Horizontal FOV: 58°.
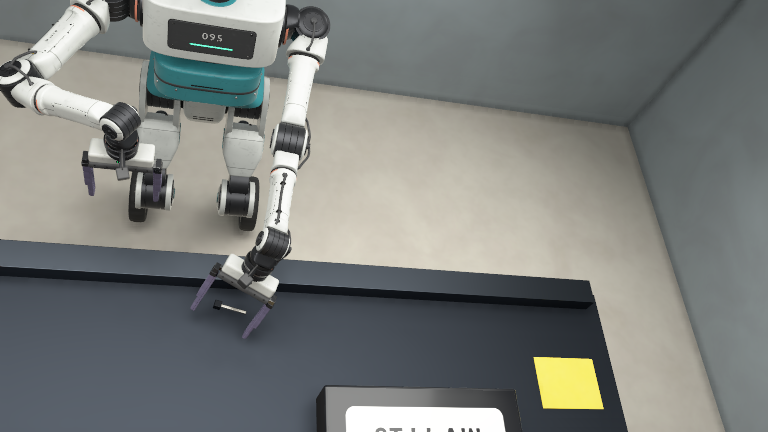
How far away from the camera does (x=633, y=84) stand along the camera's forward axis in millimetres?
3350

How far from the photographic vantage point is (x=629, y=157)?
11.537 feet

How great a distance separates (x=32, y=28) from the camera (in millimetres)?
2801

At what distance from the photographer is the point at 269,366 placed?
1.66 m

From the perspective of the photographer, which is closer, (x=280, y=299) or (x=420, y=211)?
(x=280, y=299)

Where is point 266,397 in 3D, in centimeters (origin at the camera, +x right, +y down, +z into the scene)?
(-27.4, 42.4, 161.6)

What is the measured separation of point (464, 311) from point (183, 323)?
73.7 centimetres

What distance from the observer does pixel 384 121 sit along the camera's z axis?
3183mm

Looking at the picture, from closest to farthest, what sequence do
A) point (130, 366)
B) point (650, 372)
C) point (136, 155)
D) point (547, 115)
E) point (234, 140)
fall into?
point (136, 155), point (130, 366), point (234, 140), point (650, 372), point (547, 115)

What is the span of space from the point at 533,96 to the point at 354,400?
2214 mm

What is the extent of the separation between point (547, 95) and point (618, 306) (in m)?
1.07

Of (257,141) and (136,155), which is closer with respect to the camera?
(136,155)

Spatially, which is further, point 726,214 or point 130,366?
point 726,214

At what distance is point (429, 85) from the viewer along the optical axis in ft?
10.68

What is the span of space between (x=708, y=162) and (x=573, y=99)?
0.70 meters

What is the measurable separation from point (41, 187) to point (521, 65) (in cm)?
208.1

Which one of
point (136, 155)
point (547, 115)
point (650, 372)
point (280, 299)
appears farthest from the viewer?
point (547, 115)

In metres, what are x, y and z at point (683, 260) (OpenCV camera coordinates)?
(1.358, 0.202, 3.138)

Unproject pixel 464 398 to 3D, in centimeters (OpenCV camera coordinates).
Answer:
(19.1, 43.3, 164.4)

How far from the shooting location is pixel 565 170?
334.2 centimetres

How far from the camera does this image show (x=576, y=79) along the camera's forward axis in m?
3.29

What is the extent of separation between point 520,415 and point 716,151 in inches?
71.73

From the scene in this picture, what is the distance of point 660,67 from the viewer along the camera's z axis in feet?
10.69
